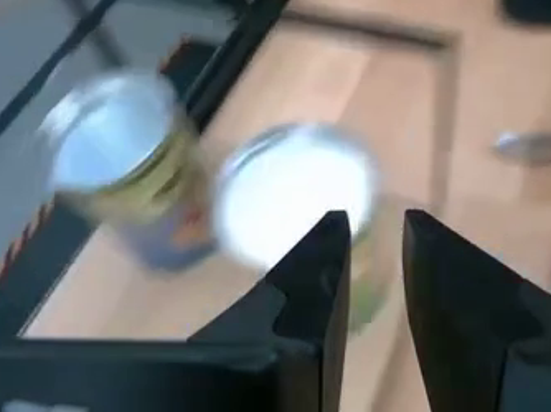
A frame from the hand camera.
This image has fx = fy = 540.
Measured left/right from the fingertips, the can at [117, 131] sits 10.5 cm left.
The side-to-side move that centers the gripper on the metal utensil at [540, 147] is 13.9 cm right.
The metal utensil at [540, 147] has a depth from the camera of 36.8 cm.
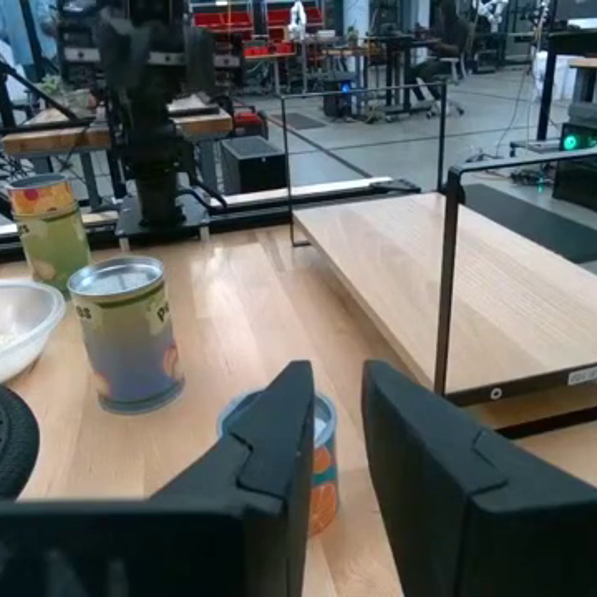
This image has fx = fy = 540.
Measured left/right from the fingertips, the can at [116, 287] sits 12.7 cm left.
The can at [116, 287] has a depth from the camera of 36.3 cm.
